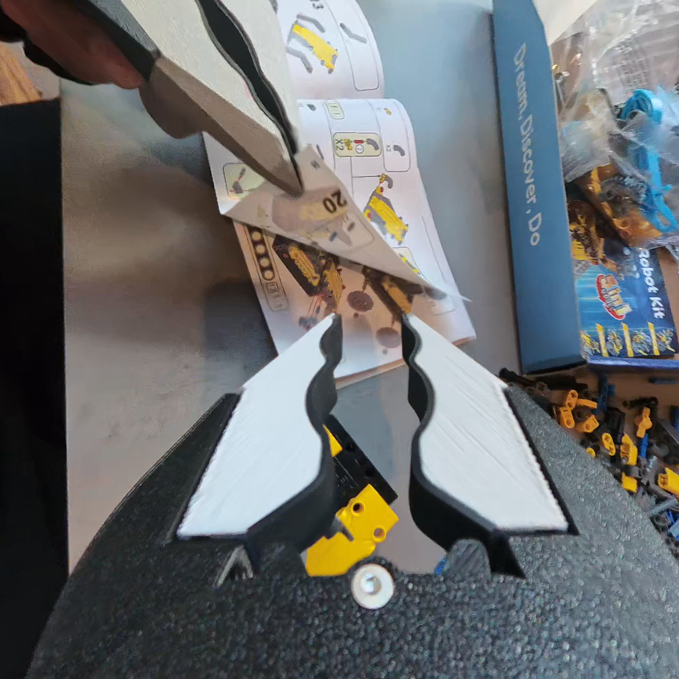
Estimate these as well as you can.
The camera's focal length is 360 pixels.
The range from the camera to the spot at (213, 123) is 14.5 centimeters.
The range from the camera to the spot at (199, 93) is 13.7 centimeters.
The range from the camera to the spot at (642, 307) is 25.7 centimeters.
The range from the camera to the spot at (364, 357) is 22.2 centimeters.
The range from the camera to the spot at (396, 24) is 28.4 centimeters.
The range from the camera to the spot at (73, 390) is 19.6 centimeters.
